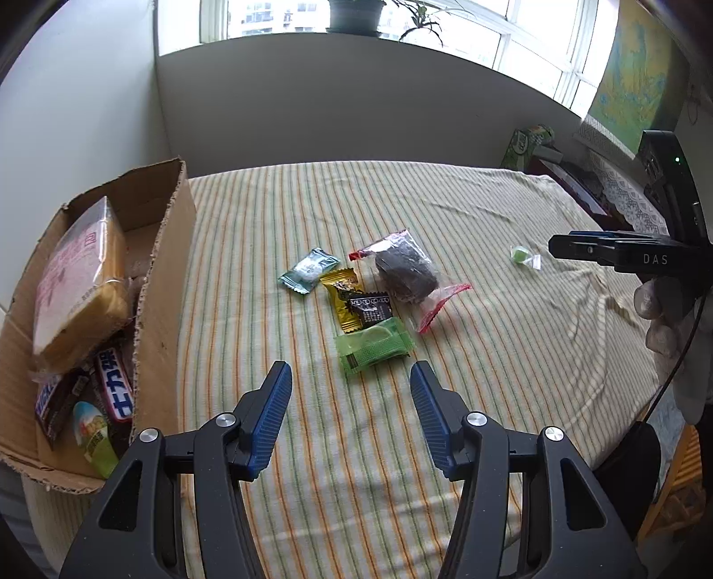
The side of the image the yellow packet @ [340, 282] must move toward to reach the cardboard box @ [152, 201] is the left.
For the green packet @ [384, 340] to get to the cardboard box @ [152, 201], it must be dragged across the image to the left.
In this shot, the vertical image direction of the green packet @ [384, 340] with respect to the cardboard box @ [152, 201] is down.
